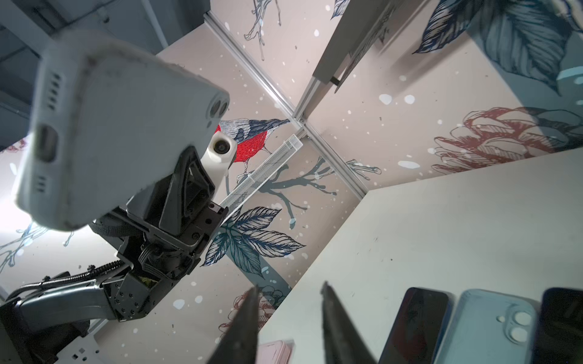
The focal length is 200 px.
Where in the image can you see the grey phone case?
(126, 120)

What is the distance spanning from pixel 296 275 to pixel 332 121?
0.556 metres

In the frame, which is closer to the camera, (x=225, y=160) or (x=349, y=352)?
(x=349, y=352)

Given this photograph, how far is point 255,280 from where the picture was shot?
0.747 meters

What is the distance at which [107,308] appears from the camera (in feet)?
0.883

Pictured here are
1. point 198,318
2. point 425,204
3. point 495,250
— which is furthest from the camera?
point 198,318

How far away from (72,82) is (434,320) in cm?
40.2

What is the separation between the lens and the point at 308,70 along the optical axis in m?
0.662

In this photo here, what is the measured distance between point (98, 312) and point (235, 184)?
0.530 m

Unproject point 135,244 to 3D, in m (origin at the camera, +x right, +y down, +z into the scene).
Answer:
(-0.198, 0.078, 0.263)

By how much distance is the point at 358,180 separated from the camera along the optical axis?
85.6 centimetres

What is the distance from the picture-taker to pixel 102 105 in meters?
0.069

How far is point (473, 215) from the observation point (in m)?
0.370

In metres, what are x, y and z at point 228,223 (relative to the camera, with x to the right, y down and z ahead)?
(-0.226, 0.150, 0.757)

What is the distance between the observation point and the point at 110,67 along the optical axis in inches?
2.58

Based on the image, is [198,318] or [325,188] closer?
[198,318]

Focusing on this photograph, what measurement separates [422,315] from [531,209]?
21.8cm

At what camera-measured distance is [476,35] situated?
0.338 meters
